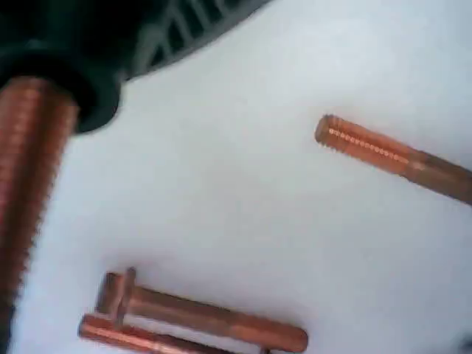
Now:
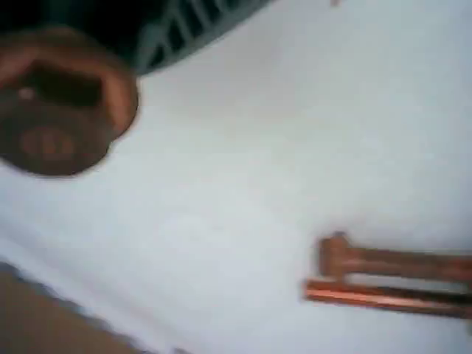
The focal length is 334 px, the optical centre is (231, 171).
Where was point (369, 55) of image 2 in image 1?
[172, 95]
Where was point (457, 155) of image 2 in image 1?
[260, 217]
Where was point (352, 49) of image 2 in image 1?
[152, 84]
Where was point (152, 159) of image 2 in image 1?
out of view
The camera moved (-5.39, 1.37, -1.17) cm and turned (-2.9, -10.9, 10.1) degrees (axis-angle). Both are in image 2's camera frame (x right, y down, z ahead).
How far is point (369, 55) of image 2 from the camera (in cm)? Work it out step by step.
Same point in image 1: (172, 95)
Lens distortion: small
Corrected for the turn = (172, 95) rotated by (2.9, 10.9, -10.1) degrees = (222, 85)
Shift in x = 222 - 369 = -147 px
Pixels from centre = 222 - 231 = -9 px
Depth = (focal length * move right - pixels from centre * move ahead) / shift = (334 * (-5.39) - (-9) * (-1.17)) / (-147) = (-1800.26 - 10.53) / (-147) = -1810.79 / (-147) = 12.3 cm
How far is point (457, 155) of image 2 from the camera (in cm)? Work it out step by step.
Same point in image 1: (260, 217)
Lens distortion: small
Corrected for the turn = (260, 217) rotated by (2.9, 10.9, -10.1) degrees = (332, 190)
Shift in x = 332 - 457 = -125 px
Pixels from centre = 332 - 231 = 101 px
Depth = (focal length * move right - pixels from centre * move ahead) / shift = (334 * (-5.39) - 101 * (-1.17)) / (-125) = (-1800.26 - (-118.17)) / (-125) = -1682.09 / (-125) = 13.5 cm
